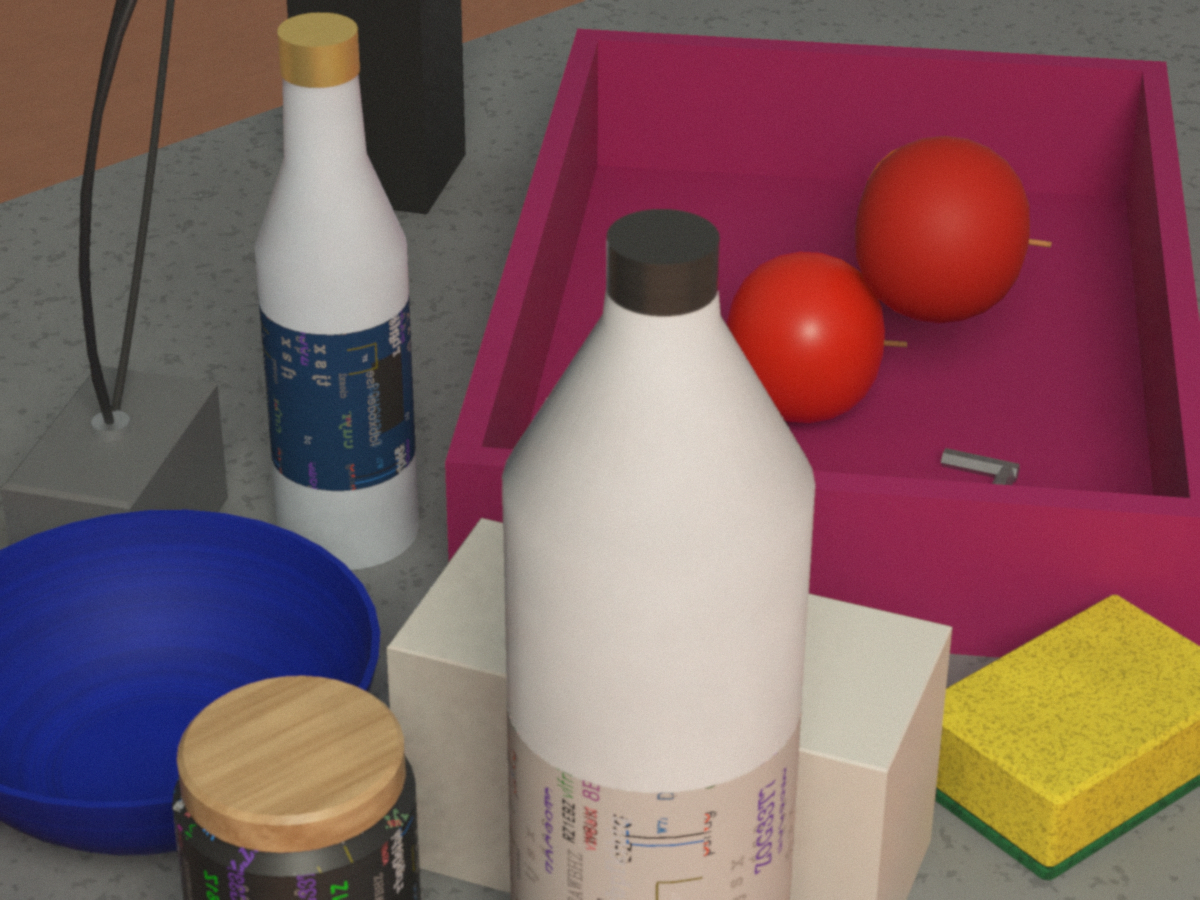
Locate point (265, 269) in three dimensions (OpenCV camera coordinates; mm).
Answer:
(-131, -70, 1020)

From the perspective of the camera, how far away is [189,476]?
107.7cm

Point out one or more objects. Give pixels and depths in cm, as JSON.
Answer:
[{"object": "bowl", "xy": [151, 658], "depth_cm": 101.9}, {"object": "bottle", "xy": [655, 599], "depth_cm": 70.3}]

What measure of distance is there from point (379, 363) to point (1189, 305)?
352 millimetres

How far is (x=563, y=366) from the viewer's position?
1214 mm

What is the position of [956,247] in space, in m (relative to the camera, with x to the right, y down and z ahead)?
(0.150, -0.085, 1.101)

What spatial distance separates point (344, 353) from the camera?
40.49 inches

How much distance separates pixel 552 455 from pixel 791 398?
1.442ft

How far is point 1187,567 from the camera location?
100.5cm

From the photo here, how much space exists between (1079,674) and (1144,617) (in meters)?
0.05

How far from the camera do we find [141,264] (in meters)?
1.10

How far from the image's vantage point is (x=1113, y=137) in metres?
1.33

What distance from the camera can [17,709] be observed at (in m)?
0.99

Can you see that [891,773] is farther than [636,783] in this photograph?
Yes

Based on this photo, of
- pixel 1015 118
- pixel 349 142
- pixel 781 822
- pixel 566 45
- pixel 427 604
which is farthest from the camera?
pixel 566 45

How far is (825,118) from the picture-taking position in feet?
4.42

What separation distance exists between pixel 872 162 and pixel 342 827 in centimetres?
66.0

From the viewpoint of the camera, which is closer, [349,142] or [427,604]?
[427,604]
